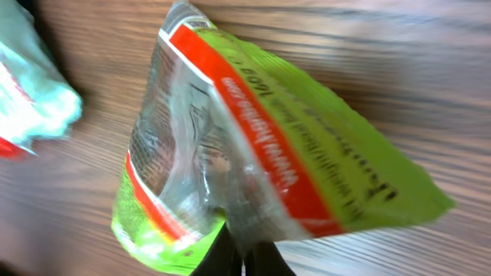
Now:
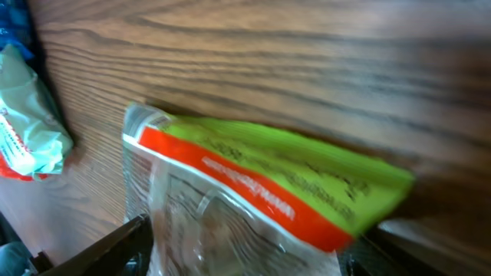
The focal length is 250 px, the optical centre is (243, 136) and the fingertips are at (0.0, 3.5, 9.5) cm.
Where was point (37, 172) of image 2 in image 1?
[33, 136]
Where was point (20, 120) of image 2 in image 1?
[16, 62]
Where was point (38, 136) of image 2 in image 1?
[40, 84]
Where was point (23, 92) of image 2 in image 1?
[16, 28]
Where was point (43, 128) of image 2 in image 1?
[43, 75]
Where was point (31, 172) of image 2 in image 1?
[23, 138]
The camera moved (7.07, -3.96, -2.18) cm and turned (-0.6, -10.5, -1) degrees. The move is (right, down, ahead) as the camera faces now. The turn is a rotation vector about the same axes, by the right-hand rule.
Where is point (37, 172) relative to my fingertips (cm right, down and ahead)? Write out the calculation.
Match in image 1: (33, 136)
Lens distortion: small
With the camera's turn undone = (33, 136) rotated by (0.6, 10.5, 1) degrees = (101, 131)
Shift in x = 101 − 37 = 64 px
Pixels from centre = 101 − 243 = -142 px
Depth = (focal length × move right − pixels from centre × move ahead) / shift = (250 × 7.07 − (-142) × (-2.18)) / 64 = (1767.5 − 309.56) / 64 = 1457.94 / 64 = 22.8 cm
Right of the camera ≈ -19.0 cm
Down from the camera ≈ 3.3 cm
Offset = (right, down, depth) − fingertips = (-19.0, 3.3, 22.8) − (0.0, 3.5, 9.5) = (-19.0, -0.2, 13.3) cm
Between the fingers? no
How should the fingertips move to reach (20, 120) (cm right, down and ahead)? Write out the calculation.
Match in image 1: (16, 62)
Lens distortion: small
With the camera's turn undone = (16, 62) rotated by (0.6, 10.5, 1) degrees = (89, 66)
Shift in x = 89 − 20 = 69 px
Pixels from centre = 89 − 243 = -154 px
Depth = (focal length × move right − pixels from centre × move ahead) / shift = (250 × 7.07 − (-154) × (-2.18)) / 69 = (1767.5 − 335.72) / 69 = 1431.78 / 69 = 20.8 cm
Right of the camera ≈ -18.8 cm
Down from the camera ≈ -1.4 cm
Offset = (right, down, depth) − fingertips = (-18.8, -1.4, 20.8) − (0.0, 3.5, 9.5) = (-18.8, -4.9, 11.3) cm
Between the fingers? no
